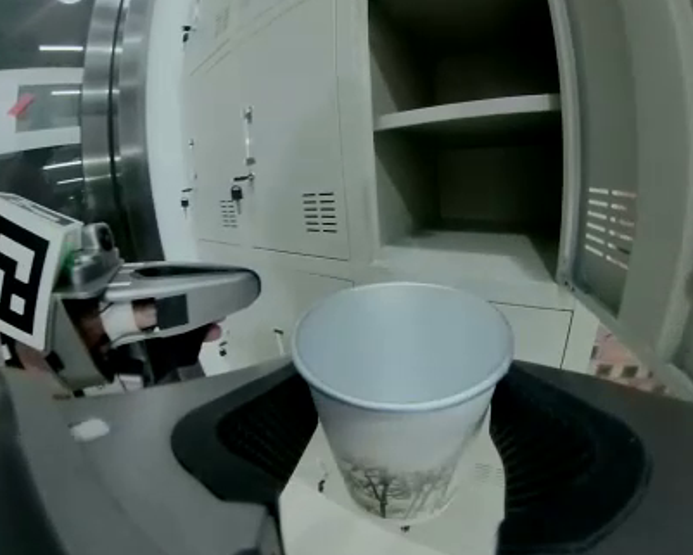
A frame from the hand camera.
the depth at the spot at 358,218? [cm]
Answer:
34.9
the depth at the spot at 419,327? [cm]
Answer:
9.6
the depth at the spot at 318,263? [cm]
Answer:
42.5
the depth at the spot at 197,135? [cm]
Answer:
56.7
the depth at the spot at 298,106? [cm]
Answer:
35.0
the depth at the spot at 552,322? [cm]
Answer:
23.1
